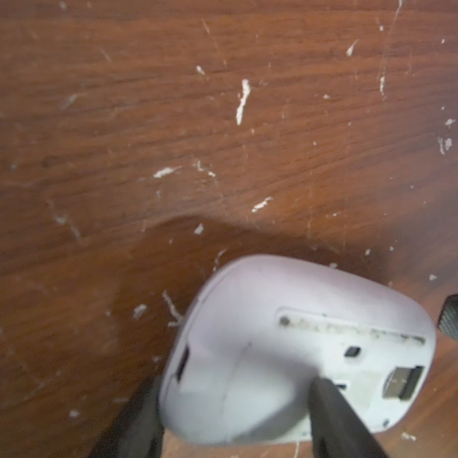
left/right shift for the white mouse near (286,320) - 1.5 cm to the right
